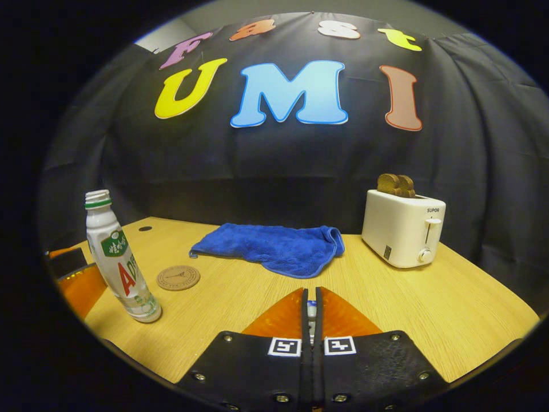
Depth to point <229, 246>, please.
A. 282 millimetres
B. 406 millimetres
B
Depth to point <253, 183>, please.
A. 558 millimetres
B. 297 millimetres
A
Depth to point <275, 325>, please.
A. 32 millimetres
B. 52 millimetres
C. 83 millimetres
C
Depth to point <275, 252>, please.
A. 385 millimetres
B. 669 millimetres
A
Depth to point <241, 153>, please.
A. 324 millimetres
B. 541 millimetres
B
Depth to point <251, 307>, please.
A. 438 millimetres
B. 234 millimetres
B
